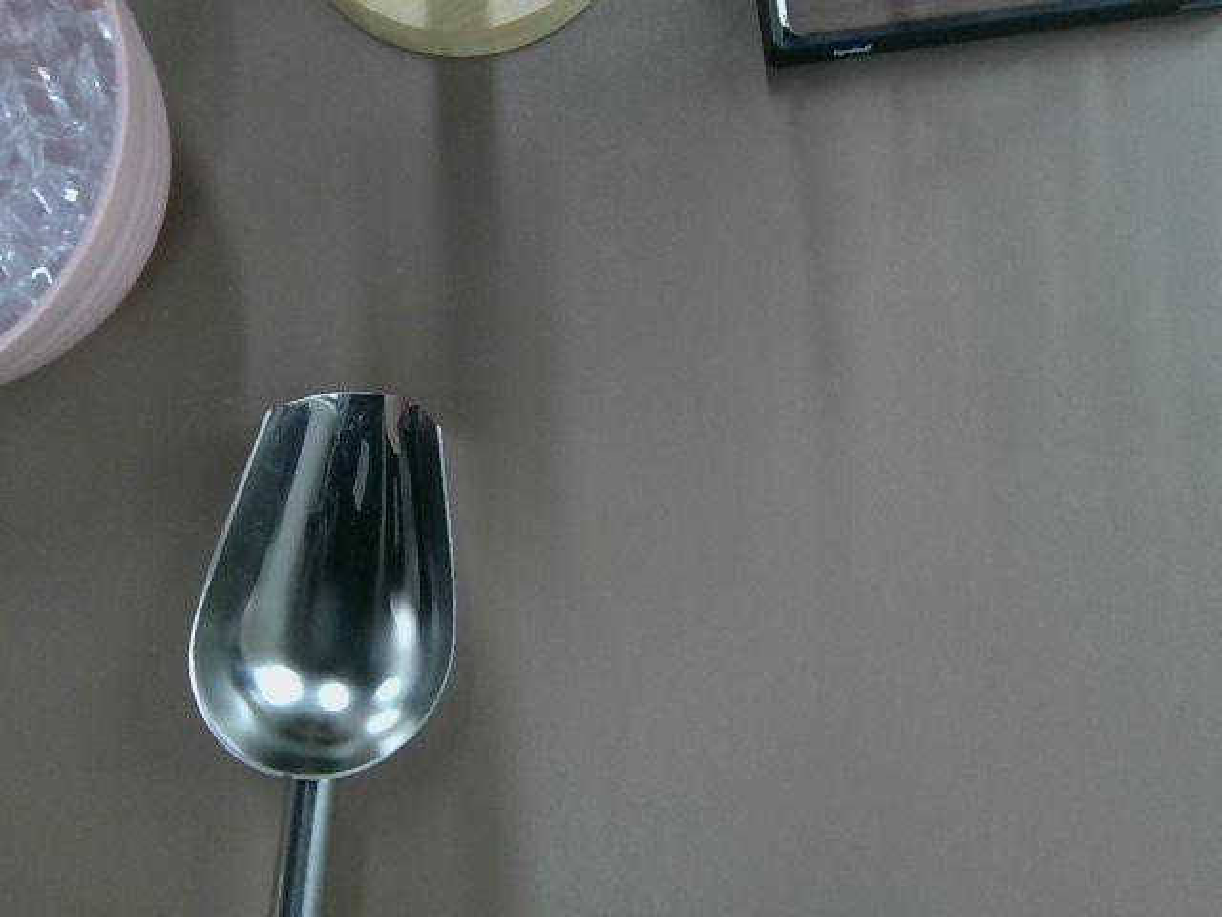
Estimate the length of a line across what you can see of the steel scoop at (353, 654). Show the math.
True span ≈ 9.5 cm
Edges: (189, 654), (453, 654)
Span in pixels = 453 - 189 = 264 px
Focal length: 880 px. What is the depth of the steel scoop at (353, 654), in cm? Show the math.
Distance = focal length × true span / span in pixels = 880 × 9.5 / 264 = 31.7 cm
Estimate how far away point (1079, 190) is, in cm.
35.9
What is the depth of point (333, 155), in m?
0.362
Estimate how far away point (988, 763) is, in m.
0.352
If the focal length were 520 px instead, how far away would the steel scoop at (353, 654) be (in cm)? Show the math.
Distance = focal length × true span / span in pixels = 520 × 9.5 / 264 = 18.7 cm
